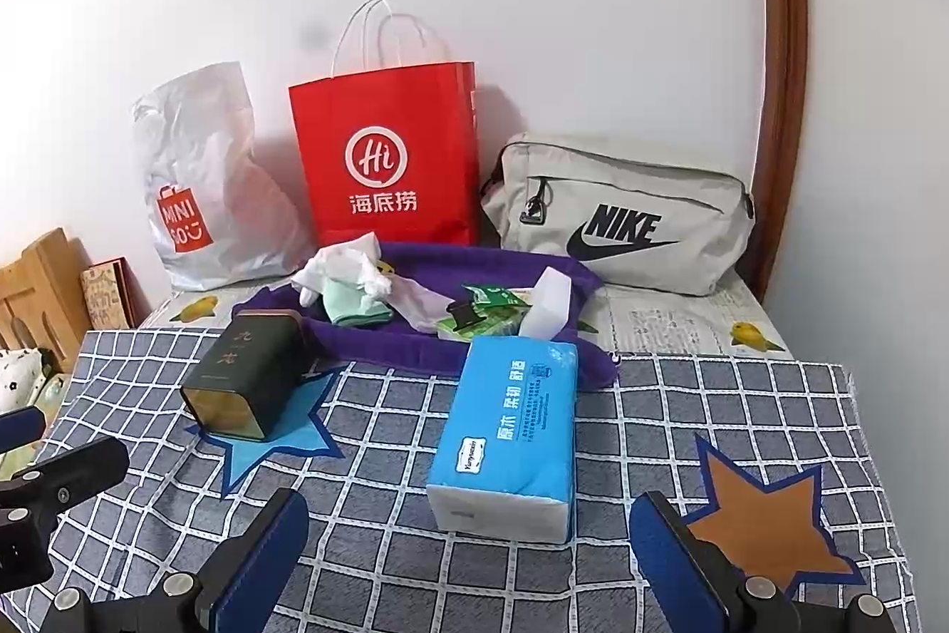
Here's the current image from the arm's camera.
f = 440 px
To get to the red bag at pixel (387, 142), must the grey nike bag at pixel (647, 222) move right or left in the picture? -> left
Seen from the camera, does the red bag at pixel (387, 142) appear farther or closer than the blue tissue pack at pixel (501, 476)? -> farther
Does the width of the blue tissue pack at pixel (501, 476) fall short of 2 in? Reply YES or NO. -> NO
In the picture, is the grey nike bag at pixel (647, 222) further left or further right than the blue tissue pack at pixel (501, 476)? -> right
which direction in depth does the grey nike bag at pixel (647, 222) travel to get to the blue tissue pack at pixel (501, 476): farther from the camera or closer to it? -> closer
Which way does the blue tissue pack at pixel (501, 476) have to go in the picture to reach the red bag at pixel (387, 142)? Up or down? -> up
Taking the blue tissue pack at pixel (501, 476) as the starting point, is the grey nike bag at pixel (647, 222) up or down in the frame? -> up
